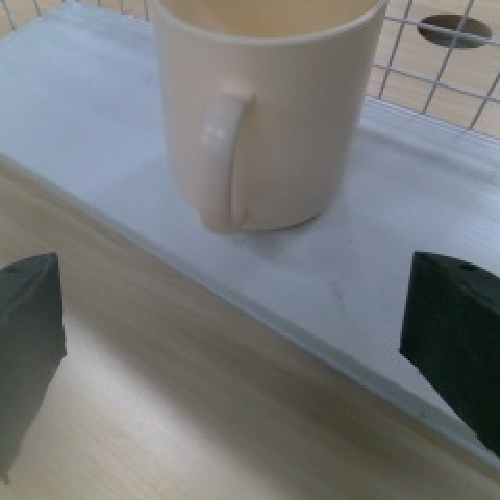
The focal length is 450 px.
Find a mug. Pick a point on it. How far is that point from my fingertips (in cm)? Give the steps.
Where the fingertips would meet: at (228, 276), depth ≈ 11.2 cm
Mug: at (267, 109), depth ≈ 14.9 cm
Ahead = object depth − fingertip depth = 14.9 − 11.2 = 3.7 cm
Right of the fingertips ≈ 1.6 cm
Down from the fingertips ≈ -5.3 cm
Distance = √(ahead² + right² + down²) = √(3.7² + 1.6² + (-5.3)²) = 6.7 cm
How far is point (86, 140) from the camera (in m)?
0.25
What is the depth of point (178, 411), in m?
0.17
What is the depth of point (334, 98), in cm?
15.2
